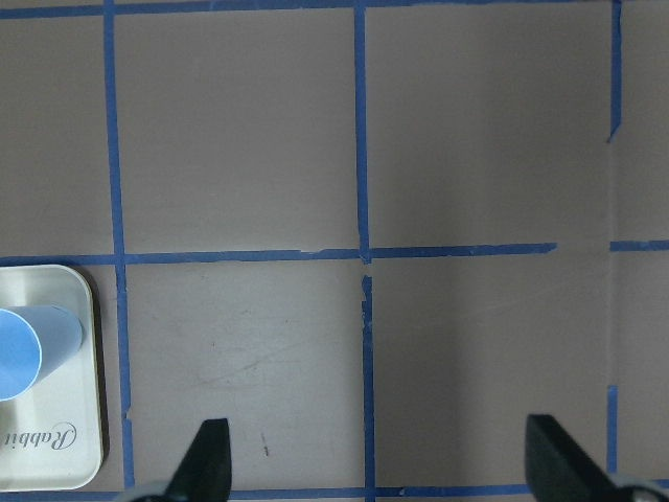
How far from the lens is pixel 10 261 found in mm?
476

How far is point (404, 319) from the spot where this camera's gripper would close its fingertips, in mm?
321

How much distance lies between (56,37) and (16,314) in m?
0.27

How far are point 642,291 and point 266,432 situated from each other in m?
0.40

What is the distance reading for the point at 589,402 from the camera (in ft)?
1.57

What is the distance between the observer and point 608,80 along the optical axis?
46.3 centimetres

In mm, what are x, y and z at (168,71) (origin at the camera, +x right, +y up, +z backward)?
(-162, 174, -465)

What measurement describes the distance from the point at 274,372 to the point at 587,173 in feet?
1.19

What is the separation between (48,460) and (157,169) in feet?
1.02

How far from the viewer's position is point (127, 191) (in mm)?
472

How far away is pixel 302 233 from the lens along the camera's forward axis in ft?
1.55

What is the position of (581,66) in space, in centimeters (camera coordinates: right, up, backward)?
(23.3, 17.8, -46.2)

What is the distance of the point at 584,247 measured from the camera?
1.547 feet

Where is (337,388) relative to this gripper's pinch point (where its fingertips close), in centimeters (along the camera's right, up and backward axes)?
(-1.3, -7.7, -32.0)

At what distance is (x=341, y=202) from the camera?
0.47m

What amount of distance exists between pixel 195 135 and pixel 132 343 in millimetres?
214

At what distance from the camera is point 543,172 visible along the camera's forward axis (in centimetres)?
46.8

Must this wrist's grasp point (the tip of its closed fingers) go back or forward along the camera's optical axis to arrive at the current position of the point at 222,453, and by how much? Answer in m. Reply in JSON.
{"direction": "back", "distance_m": 0.023}

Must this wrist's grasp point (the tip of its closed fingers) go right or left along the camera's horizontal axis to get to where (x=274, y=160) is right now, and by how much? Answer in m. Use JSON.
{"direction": "left", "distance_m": 0.073}

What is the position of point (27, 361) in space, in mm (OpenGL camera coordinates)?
(-294, -103, -459)

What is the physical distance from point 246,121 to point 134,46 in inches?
5.05

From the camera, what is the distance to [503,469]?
484 millimetres
